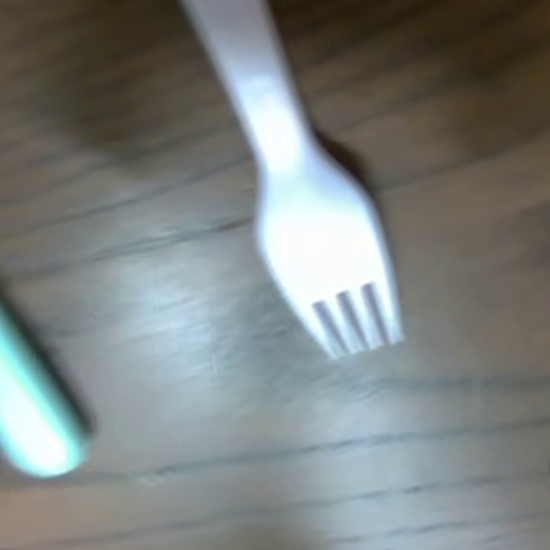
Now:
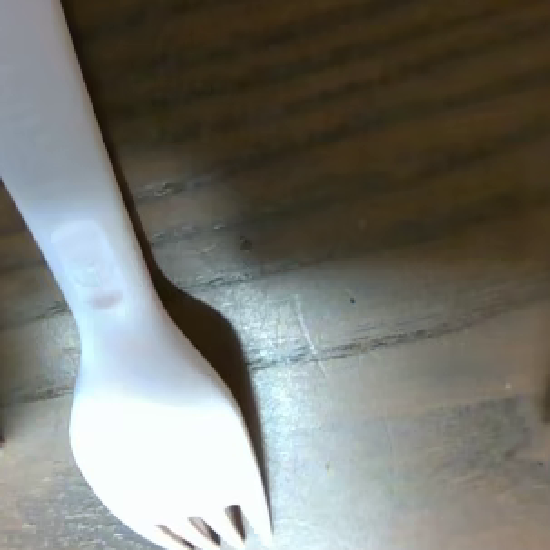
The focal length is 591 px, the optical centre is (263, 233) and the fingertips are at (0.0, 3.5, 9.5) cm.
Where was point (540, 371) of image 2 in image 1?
out of view
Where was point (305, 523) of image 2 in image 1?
[427, 321]
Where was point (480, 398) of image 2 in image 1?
[538, 200]
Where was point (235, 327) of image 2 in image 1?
[367, 158]
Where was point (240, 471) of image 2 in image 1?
[378, 263]
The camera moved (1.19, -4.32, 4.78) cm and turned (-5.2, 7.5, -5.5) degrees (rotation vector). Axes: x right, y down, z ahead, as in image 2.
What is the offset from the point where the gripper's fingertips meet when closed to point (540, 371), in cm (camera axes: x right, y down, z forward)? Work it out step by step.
Match in image 1: out of view, so can't triangulate
Estimated depth ≈ 9.7 cm
Right of the camera = (x - centre x) · depth / focal length = (540 - 263) · 9.7 / 591 = 4.5 cm
Down from the camera = (y - centre y) · depth / focal length = (371 - 233) · 9.7 / 591 = 2.3 cm
From the fingertips = (right, down, depth) - fingertips = (4.5, 2.3, 9.7) - (0.0, 3.5, 9.5) = (4.5, -1.2, 0.2) cm
Between the fingers? maybe
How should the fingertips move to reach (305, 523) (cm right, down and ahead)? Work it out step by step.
Match in image 1: (427, 321)
Lens distortion: small
Without the rotation = (427, 321) rotated by (5.2, -7.5, 5.5) degrees = (339, 276)
Parallax in y = 276 - 523 = -247 px
Pixels from centre = 276 - 233 = 43 px
Depth = (focal length · move down - pixels from centre · move ahead) / parallax = (591 · (-4.32) - 43 · 4.78) / (-247) = (-2553.12 - 205.54) / (-247) = -2758.66 / (-247) = 11.2 cm
Right of the camera = (x - centre x) · depth / focal length = (305 - 263) · 11.2 / 591 = 0.8 cm
Down from the camera = (y - centre y) · depth / focal length = (523 - 233) · 11.2 / 591 = 5.5 cm
From the fingertips = (right, down, depth) - fingertips = (0.8, 5.5, 11.2) - (0.0, 3.5, 9.5) = (0.8, 2.0, 1.7) cm
Between the fingers? no
